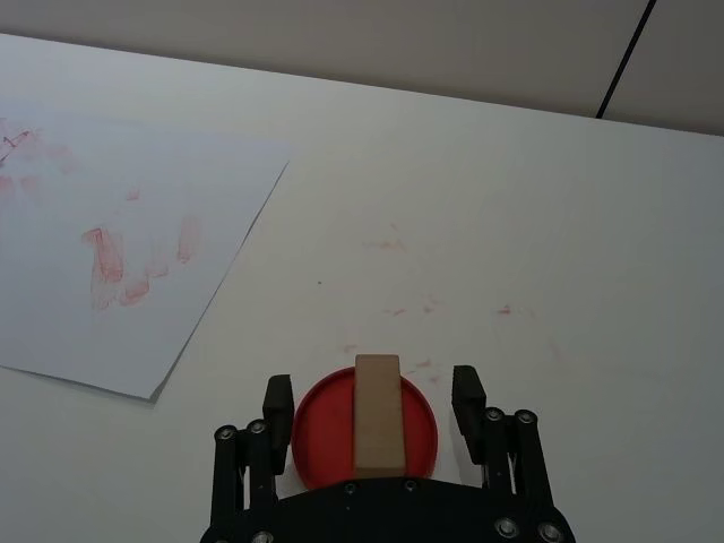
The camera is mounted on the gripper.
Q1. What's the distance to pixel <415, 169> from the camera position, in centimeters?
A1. Roughly 31.7 centimeters from the viewpoint.

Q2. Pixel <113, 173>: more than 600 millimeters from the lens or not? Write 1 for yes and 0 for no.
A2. 0

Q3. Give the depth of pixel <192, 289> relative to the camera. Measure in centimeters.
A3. Estimated at 26.3 centimeters.

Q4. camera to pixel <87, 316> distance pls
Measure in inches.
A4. About 9.9 inches from the camera.

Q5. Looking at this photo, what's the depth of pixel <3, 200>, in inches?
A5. Approximately 11.5 inches.

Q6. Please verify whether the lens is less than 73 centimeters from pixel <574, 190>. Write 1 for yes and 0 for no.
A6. 1

